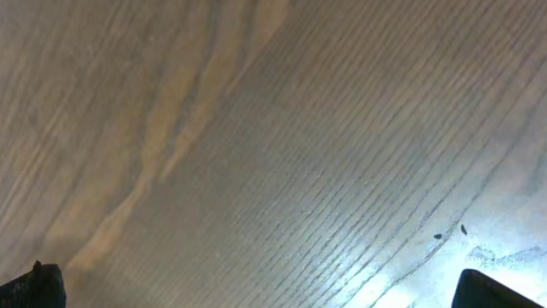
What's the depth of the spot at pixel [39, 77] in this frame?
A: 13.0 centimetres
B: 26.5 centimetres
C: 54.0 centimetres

B: 26.5 centimetres

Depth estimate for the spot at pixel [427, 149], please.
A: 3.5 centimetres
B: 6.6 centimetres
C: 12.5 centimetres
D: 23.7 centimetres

D: 23.7 centimetres

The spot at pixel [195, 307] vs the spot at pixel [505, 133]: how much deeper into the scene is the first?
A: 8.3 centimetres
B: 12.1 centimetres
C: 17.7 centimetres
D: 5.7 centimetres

D: 5.7 centimetres

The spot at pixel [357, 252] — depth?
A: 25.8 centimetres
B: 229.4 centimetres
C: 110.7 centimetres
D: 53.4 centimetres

A: 25.8 centimetres

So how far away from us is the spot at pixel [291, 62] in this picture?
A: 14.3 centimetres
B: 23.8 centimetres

B: 23.8 centimetres

